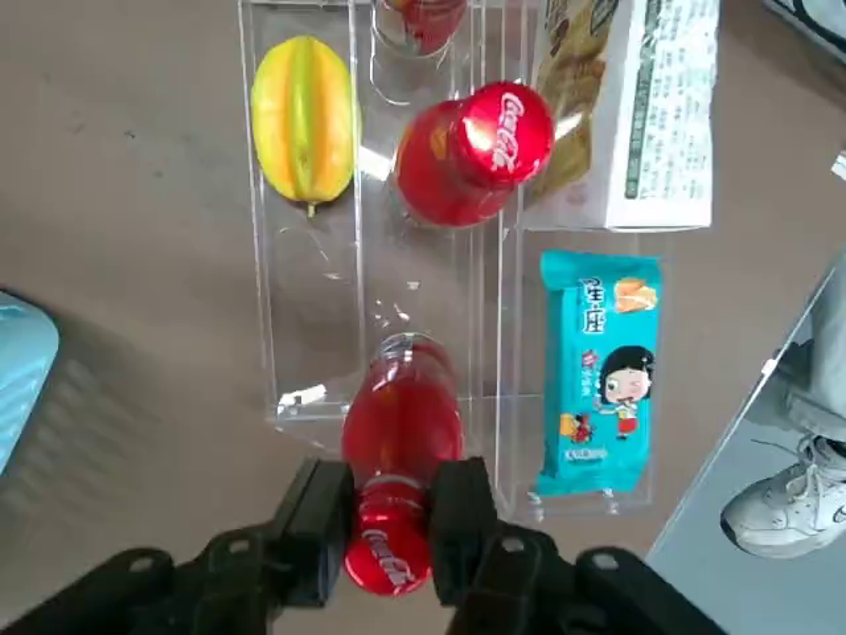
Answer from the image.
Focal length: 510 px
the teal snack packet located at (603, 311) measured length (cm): 11.6
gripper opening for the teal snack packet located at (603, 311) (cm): 4.9
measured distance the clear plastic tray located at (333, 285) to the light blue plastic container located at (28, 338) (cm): 20.8
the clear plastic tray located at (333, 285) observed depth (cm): 40.0
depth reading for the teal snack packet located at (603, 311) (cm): 23.1
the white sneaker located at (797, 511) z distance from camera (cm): 72.3
